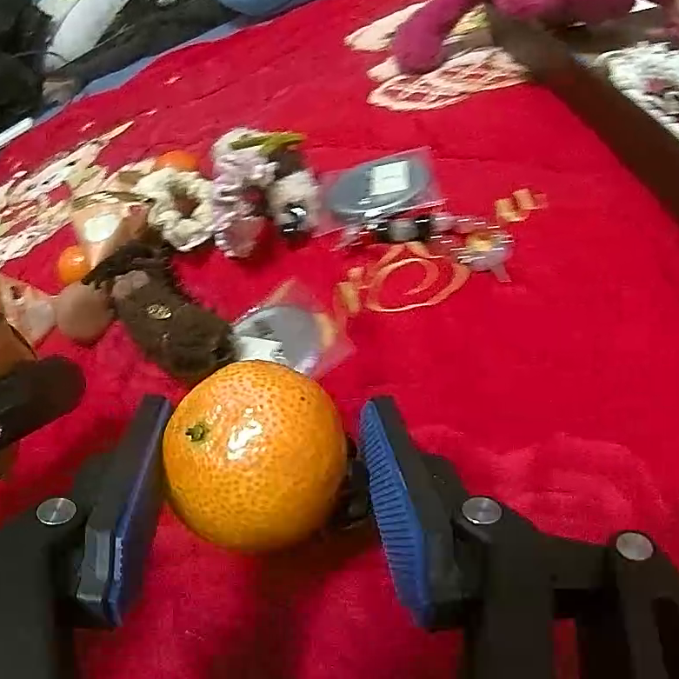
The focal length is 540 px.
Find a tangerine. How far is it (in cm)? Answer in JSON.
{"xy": [256, 440], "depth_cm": 9.3}
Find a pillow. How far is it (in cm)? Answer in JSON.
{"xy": [83, 4], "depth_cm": 115.3}
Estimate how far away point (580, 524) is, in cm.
11.5
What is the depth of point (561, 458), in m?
0.131
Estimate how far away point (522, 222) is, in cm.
20.8
